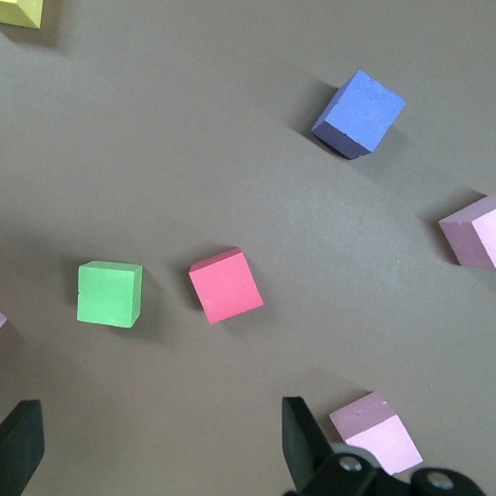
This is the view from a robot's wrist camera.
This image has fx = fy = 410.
From this photo, how wide is the pale pink cube at x=369, y=425 in millimetres? Answer in a sentence. I'd say 51 millimetres.
camera to the pink block at x=223, y=281 distance pls
Report lengths in millimetres. Answer in a sentence. It's about 420 millimetres away.
What's the distance from my viewpoint to the green block at x=108, y=286 in millimetres? Answer in a sentence. It's 424 millimetres away.
